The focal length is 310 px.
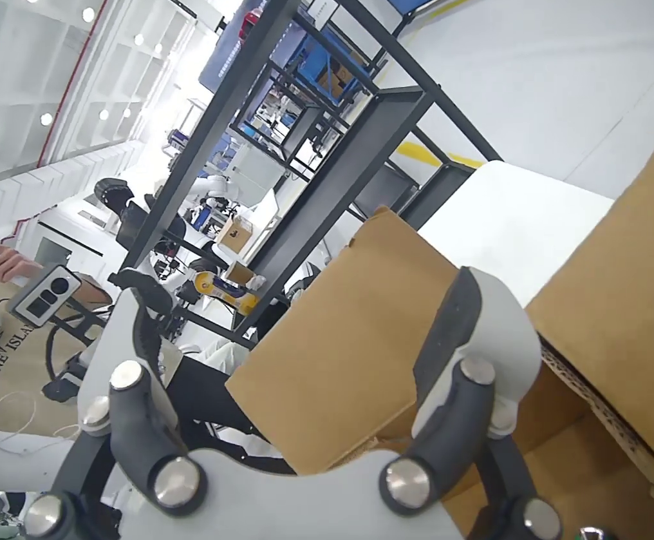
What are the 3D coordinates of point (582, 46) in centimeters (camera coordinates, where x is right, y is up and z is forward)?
(121.4, 105.1, 135.6)

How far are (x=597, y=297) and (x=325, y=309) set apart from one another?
16.0 cm

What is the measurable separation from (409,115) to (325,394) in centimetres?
59.7

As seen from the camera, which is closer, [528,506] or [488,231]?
[528,506]

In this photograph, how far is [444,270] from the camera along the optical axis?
20.6 cm

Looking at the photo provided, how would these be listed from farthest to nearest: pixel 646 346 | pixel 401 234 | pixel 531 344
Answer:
pixel 401 234
pixel 646 346
pixel 531 344

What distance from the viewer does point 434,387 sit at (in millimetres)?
80

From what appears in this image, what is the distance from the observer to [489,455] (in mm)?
80

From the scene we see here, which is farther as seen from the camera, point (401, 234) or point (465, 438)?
point (401, 234)

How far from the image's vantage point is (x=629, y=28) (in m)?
1.179

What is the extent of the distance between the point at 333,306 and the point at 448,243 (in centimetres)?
37.3

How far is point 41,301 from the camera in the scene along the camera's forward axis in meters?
0.292

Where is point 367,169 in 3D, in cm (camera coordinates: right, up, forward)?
(9.0, 21.8, 68.1)

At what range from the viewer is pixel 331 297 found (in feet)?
0.756

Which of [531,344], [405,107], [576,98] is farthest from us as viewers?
[576,98]

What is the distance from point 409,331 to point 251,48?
58.7 cm

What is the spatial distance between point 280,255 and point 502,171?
0.559 m

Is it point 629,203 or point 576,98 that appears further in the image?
point 576,98

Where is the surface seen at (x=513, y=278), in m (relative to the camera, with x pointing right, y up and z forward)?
(0.239, -0.012, 0.405)

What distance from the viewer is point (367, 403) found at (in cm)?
23.6

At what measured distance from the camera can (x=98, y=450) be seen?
0.070 m

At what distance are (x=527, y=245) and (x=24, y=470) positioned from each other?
2.691 ft

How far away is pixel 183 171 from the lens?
2.043ft
